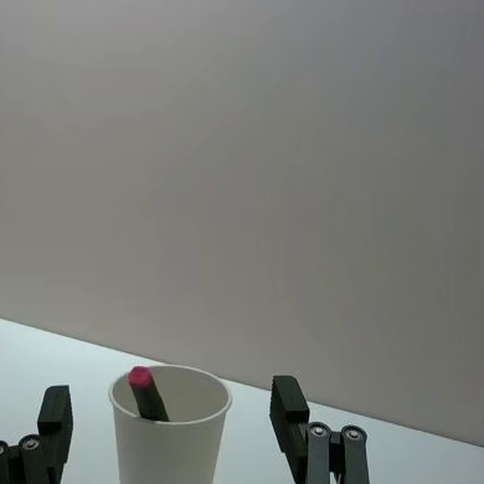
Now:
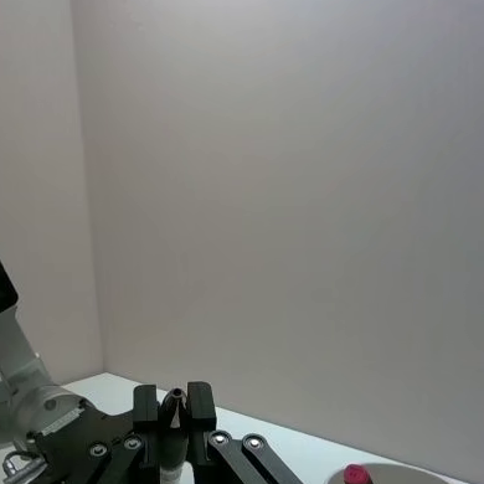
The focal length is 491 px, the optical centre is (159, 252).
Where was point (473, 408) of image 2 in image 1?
[240, 317]
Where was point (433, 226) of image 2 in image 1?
[227, 152]
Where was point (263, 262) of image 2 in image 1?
[66, 173]
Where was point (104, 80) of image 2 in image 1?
out of view
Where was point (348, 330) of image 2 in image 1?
[143, 246]
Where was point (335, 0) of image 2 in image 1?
out of view
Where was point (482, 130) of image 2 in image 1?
[277, 66]
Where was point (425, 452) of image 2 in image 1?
[198, 355]
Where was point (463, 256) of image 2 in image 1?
[248, 182]
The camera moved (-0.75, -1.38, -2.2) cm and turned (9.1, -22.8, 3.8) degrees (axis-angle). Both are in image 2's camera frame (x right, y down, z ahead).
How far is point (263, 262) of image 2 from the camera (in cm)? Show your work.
Same point in image 1: (66, 173)
Lens distortion: small
With the camera's turn undone = (66, 173) rotated by (-9.1, 22.8, -3.8) degrees = (262, 252)
Shift in y = 252 - 262 = -10 px
Pixels from centre = 252 - 252 = 0 px
Depth = (focal length * move down - pixels from centre * move ahead) / shift = (491 * (-1.38) - 0 * (-2.2)) / (-10) = (-677.58 - 0) / (-10) = -677.58 / (-10) = 67.8 cm
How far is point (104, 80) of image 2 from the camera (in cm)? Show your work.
Same point in image 1: out of view, so can't triangulate
Depth ~ 89.3 cm
